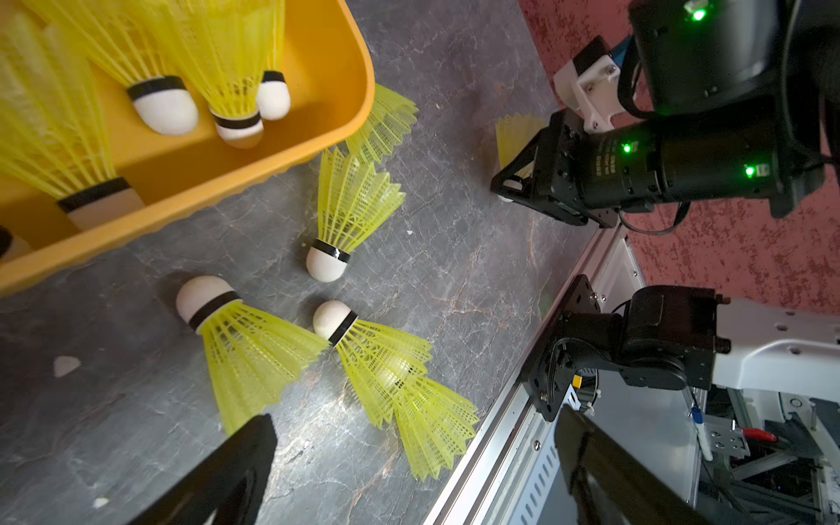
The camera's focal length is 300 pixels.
How far should the jaws open to grab the neon yellow-green shuttlecock at column 435, row 416 (centimeters)?
5.5
Is the neon yellow-green shuttlecock at column 435, row 416 farther from the camera than the orange-yellow plastic storage box at column 182, row 172, or is it the other way around?
neon yellow-green shuttlecock
How far off is the orange-yellow plastic storage box at column 182, row 172 from the neon yellow-green shuttlecock at column 435, row 416 (centimeters)?
21.7
